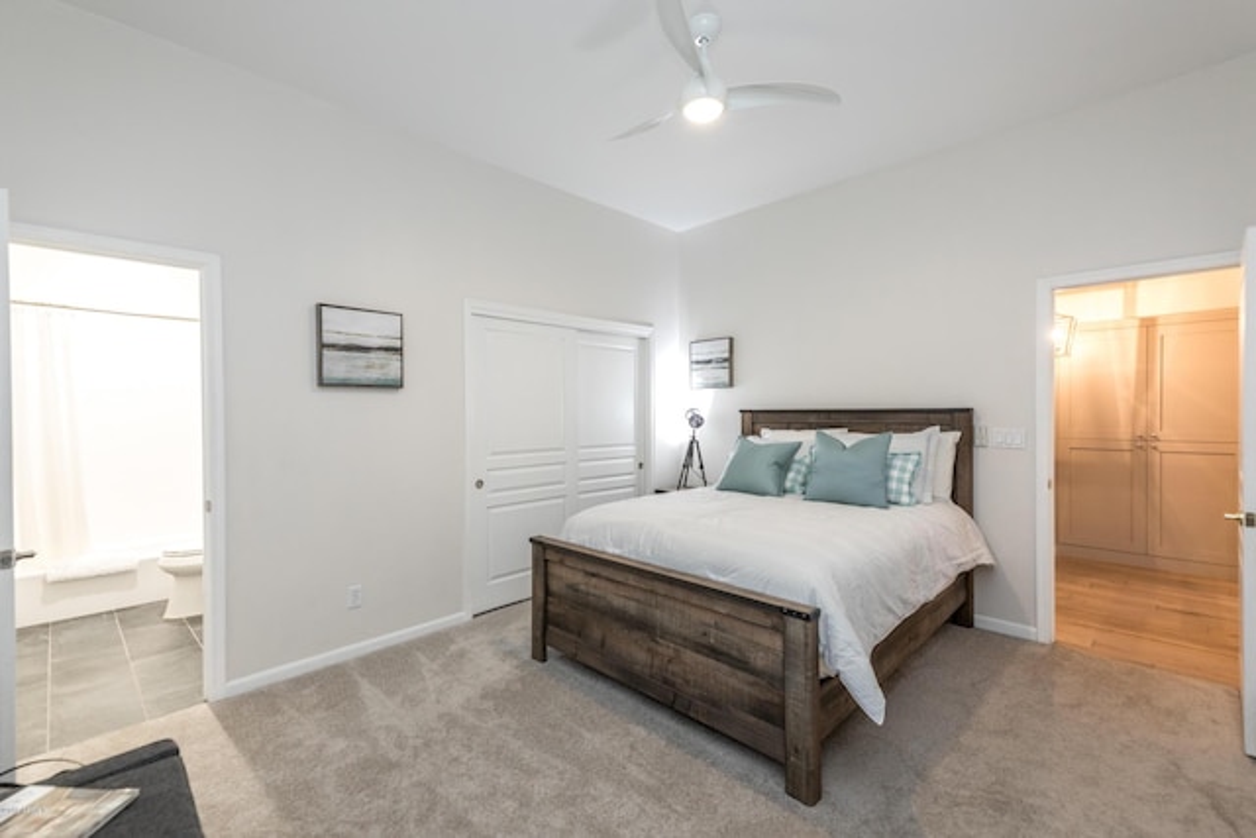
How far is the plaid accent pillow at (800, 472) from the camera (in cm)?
344.5
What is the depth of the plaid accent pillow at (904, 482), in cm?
310.0
